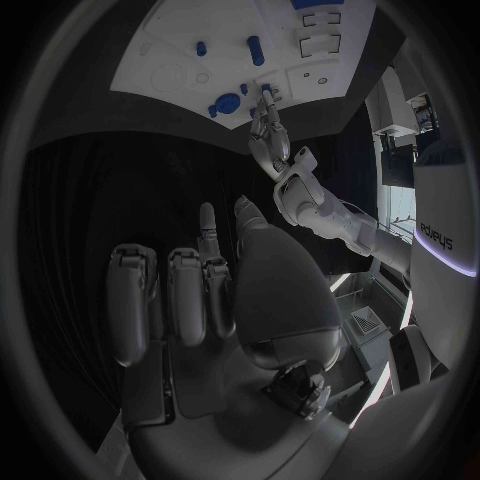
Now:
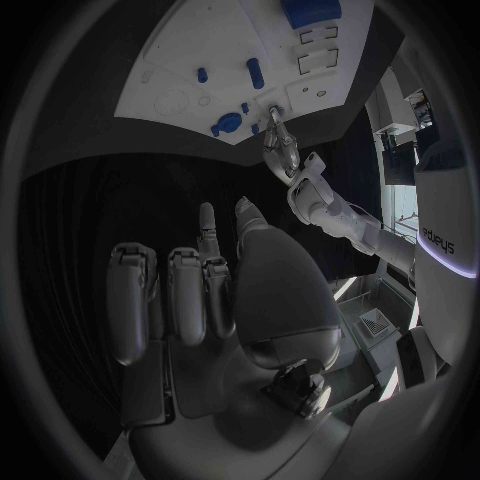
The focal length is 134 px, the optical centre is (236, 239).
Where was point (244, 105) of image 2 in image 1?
[243, 86]
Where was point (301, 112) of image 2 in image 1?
[301, 99]
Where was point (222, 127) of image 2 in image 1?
[220, 108]
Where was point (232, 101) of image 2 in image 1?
[231, 80]
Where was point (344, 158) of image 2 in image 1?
[343, 155]
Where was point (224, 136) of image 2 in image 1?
[221, 118]
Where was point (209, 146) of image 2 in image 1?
[206, 129]
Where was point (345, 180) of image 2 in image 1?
[343, 177]
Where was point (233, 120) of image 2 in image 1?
[231, 101]
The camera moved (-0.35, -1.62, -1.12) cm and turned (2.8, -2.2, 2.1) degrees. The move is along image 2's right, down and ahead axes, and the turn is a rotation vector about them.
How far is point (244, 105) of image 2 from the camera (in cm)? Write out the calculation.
In image 1: (243, 86)
Lens distortion: too large to triangulate
Depth by eye ≈ 23.4 cm
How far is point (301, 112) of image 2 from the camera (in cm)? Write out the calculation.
In image 1: (301, 99)
Lens distortion: too large to triangulate
Depth by eye ≈ 29.2 cm
